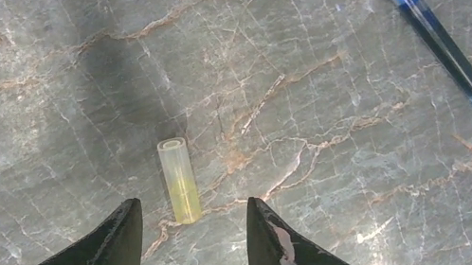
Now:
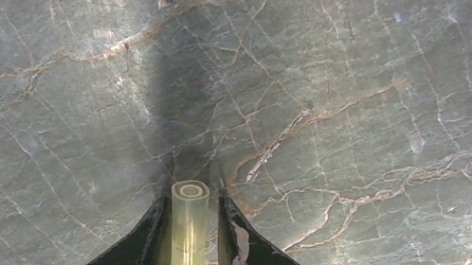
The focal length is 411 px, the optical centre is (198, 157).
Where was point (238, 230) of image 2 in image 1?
on the gripper
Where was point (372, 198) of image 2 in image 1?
[329, 143]
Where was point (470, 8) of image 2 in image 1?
[380, 2]
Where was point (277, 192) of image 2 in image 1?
[263, 142]
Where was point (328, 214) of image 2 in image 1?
[300, 158]
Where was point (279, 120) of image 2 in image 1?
[263, 84]
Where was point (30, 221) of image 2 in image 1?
[62, 185]
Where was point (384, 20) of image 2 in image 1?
[329, 9]
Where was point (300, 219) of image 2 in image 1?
[280, 164]
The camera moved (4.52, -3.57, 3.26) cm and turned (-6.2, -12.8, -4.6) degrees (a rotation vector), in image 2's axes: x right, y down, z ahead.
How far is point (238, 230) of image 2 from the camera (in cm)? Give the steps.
In image 1: it moves with the camera, so can't triangulate
Depth by eye ≈ 10.9 cm
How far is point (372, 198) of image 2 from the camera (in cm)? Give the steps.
In image 1: (329, 143)
Lens distortion: small
Without the rotation = (329, 143) rotated by (6.2, 12.8, 4.6) degrees = (444, 110)
Shift in y = 110 − 198 = -88 px
Pixels from centre = 110 − 157 = -47 px
Depth = (focal length × move down − pixels from centre × move ahead) / shift = (411 × (-3.57) − (-47) × 3.26) / (-88) = (-1467.27 − (-153.22)) / (-88) = -1314.05 / (-88) = 14.9 cm
